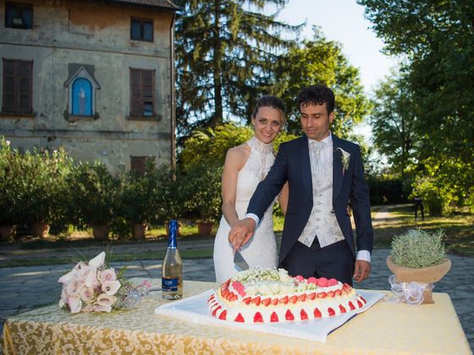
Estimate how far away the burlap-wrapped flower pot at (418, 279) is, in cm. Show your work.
Opposite edges: (385, 262), (451, 262)
True span ≈ 33.4 cm
Apparent span = 451 - 385 = 66 px
Focal length ≈ 510 px
Distance from the camera = focal length × true span / apparent span = 510 × 33.4 / 66 = 258.1 cm
